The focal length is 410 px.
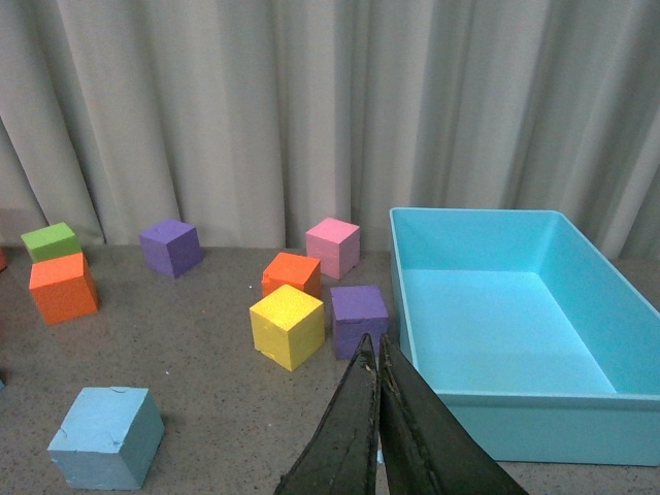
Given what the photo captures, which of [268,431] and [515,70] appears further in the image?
[515,70]

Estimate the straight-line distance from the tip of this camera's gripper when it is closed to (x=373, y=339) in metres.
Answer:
0.366

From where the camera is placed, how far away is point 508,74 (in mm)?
560

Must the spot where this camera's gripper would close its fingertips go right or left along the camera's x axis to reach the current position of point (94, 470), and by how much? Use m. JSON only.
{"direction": "left", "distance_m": 0.197}

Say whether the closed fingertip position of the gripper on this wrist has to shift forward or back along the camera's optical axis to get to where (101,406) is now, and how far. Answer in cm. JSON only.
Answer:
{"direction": "forward", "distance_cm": 24.3}

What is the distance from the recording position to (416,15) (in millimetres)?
530

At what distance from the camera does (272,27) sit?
1.811ft

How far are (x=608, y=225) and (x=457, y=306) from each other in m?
0.333

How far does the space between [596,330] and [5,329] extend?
0.719m

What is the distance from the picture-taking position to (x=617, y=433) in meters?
0.327

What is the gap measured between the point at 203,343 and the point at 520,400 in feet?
1.149

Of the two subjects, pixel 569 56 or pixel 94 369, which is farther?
pixel 569 56

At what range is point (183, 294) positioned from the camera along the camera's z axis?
578mm

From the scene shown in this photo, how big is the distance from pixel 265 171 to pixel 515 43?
0.386m

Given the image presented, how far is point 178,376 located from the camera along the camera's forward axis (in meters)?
0.448

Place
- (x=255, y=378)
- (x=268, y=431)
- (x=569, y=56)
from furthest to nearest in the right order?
(x=569, y=56)
(x=255, y=378)
(x=268, y=431)

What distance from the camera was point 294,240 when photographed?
72.0cm

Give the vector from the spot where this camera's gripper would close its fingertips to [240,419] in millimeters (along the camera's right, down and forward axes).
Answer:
(-96, 142, 302)

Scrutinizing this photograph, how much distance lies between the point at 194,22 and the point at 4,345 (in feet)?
1.526

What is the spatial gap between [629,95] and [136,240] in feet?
2.582

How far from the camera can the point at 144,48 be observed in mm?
542

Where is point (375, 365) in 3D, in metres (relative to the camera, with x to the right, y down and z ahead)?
(0.009, 0.024, 0.086)

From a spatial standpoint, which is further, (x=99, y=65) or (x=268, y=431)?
(x=99, y=65)

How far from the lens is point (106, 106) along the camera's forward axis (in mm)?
550

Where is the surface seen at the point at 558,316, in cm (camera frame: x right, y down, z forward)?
(29.8, 8.3, 53.4)

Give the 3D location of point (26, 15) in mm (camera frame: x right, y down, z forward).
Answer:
(-393, -305, 527)

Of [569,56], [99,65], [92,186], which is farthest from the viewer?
[92,186]
